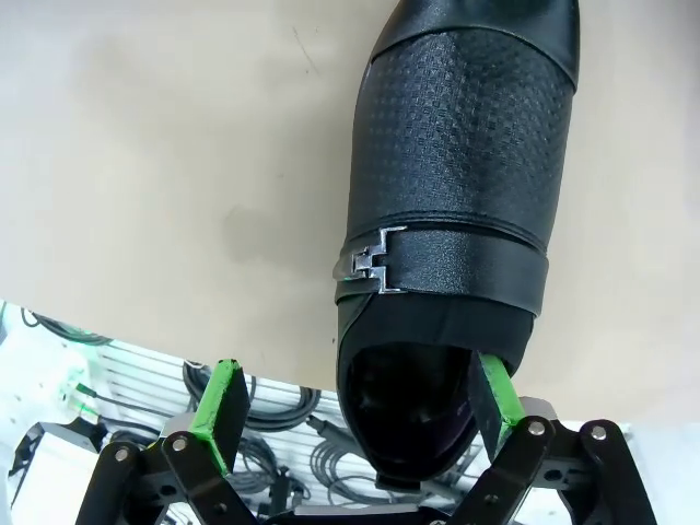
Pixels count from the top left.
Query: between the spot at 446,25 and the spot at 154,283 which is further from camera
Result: The spot at 154,283
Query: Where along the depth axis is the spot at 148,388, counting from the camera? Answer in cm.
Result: 53.6 cm
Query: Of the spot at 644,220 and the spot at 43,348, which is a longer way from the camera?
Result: The spot at 43,348
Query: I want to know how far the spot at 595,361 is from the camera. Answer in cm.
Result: 25.1 cm
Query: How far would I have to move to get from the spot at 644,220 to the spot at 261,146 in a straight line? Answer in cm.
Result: 22.5 cm
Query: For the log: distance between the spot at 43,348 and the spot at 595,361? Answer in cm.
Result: 67.3 cm
